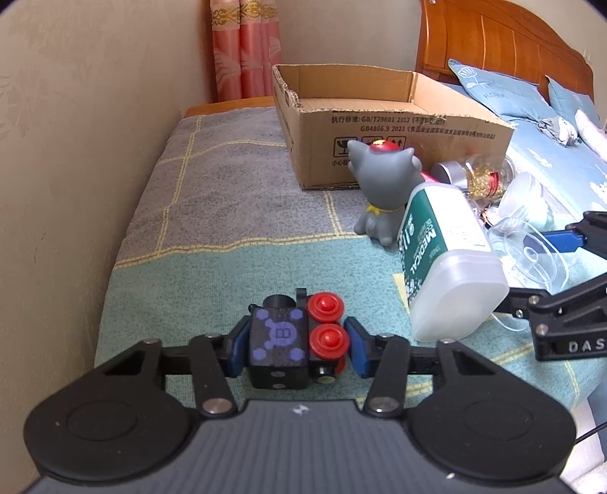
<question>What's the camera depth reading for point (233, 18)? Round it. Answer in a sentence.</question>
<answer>It's roughly 49cm from the lens.</answer>
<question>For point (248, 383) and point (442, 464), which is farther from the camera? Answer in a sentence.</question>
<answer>The more distant is point (248, 383).</answer>
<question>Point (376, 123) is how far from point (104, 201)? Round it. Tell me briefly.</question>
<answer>Straight line: 25cm.</answer>
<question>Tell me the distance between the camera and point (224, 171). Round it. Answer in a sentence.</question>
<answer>It's 27cm away.</answer>
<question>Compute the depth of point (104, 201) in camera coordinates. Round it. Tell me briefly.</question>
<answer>Approximately 21cm.</answer>
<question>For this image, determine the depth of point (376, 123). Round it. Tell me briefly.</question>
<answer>Roughly 21cm from the viewpoint.</answer>
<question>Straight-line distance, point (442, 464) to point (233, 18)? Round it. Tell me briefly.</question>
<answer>About 78cm, straight-line.</answer>
